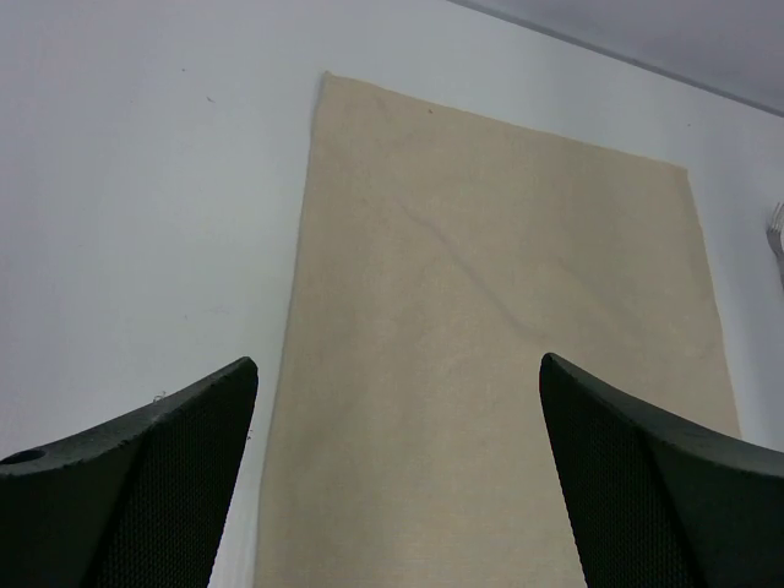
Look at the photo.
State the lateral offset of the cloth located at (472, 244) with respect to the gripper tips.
74 mm right

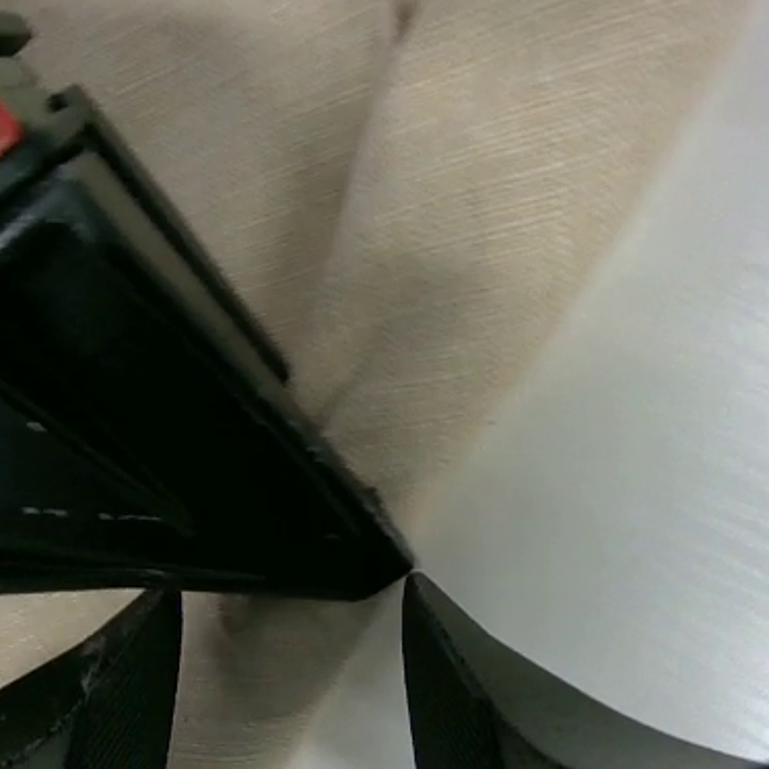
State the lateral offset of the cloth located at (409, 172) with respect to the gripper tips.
22 mm right

